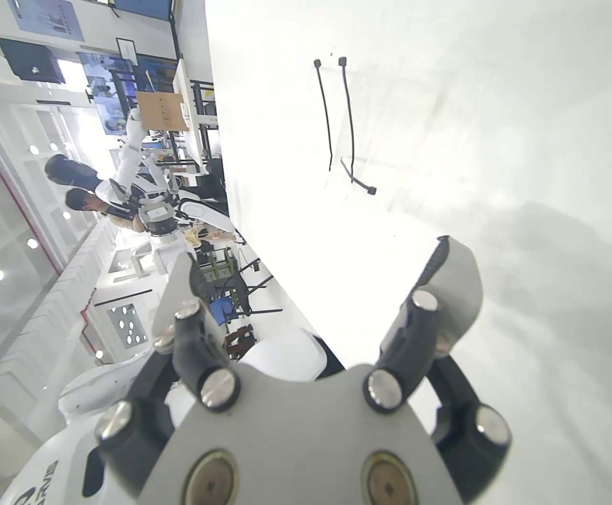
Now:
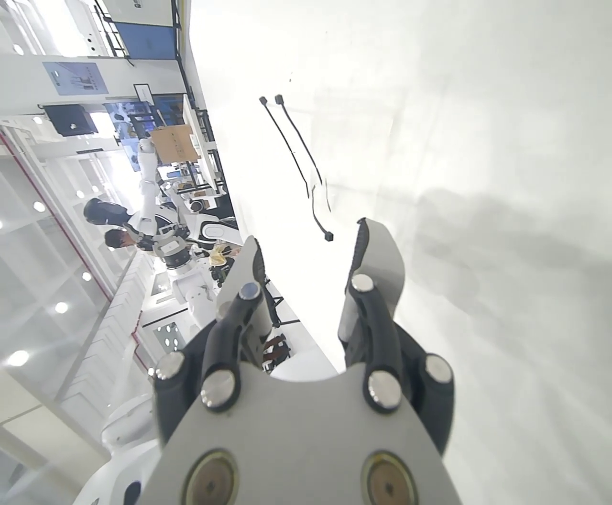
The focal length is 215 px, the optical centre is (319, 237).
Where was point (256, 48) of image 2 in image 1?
[299, 19]
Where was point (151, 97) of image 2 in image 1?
[135, 56]
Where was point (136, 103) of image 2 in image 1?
[117, 59]
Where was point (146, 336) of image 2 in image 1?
[98, 316]
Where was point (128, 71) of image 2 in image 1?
[111, 22]
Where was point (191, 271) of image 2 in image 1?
[175, 242]
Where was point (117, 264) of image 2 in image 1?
[72, 234]
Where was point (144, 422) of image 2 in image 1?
[107, 392]
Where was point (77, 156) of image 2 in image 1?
[35, 106]
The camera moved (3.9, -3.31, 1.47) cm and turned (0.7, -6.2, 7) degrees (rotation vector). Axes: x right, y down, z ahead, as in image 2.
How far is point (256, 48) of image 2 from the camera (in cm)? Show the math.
Same point in image 1: (299, 19)
Lens distortion: small
Without the rotation = (299, 19) rotated by (-0.7, 6.2, -7) degrees = (297, 29)
Shift in x = 297 - 256 = 41 px
Pixels from centre = 297 - 319 = -22 px
Depth = (focal length * move right - pixels from centre * move ahead) / shift = (215 * 3.9 - (-22) * 1.47) / 41 = (838.5 - (-32.34)) / 41 = 870.84 / 41 = 21.2 cm
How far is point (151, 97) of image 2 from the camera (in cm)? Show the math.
Same point in image 1: (135, 56)
Lens distortion: small
Without the rotation = (135, 56) rotated by (-0.7, 6.2, -7) degrees = (155, 95)
Shift in x = 155 - 151 = 4 px, too small to triangulate
Depth by eye ≈ 374.8 cm
